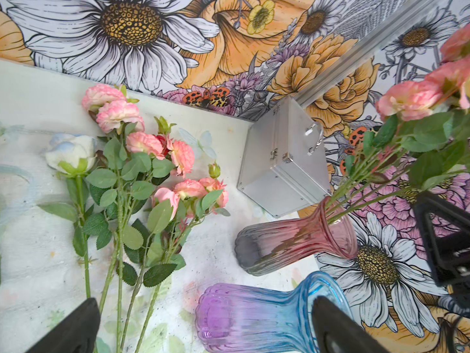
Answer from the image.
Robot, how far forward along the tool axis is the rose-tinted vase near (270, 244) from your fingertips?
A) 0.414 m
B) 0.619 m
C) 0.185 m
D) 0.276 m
D

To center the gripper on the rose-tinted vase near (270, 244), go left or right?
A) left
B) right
B

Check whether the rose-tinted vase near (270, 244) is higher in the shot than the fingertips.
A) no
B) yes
B

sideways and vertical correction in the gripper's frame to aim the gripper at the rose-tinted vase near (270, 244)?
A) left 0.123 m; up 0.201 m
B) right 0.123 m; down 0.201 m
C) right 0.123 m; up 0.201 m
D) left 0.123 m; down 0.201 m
B

